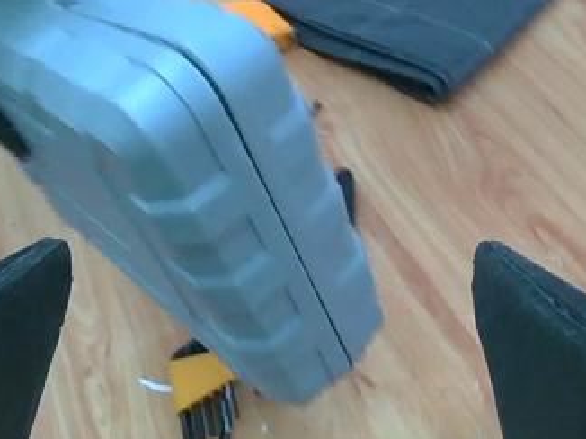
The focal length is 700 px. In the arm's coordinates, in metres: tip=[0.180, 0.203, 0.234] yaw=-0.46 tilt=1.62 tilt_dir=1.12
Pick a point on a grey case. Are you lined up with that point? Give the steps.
Grey case: pixel (162, 116)
Spot straight below the gripper: (264, 370)
Gap right in the image ≈ -0.023 m
Gap up in the image ≈ 0.019 m
Image right, in the arm's axes = (cos(yaw), sin(yaw)) = (cos(-0.46), sin(-0.46)) = (0.896, -0.444)
Image up, in the arm's axes = (-sin(yaw), cos(yaw)) = (0.444, 0.896)
Move = gap right · image right + gap up · image up = -0.023 · (0.896, -0.444) + 0.019 · (0.444, 0.896) = (-0.012, 0.027) m
Goal = tip + move = (0.180, 0.203) + (-0.012, 0.027) = (0.168, 0.230) m
Distance to move = √((-0.012)² + 0.027²) = 0.030 m
Lined up (within 0.02 m)? 0.030 ≥ 0.02, so no
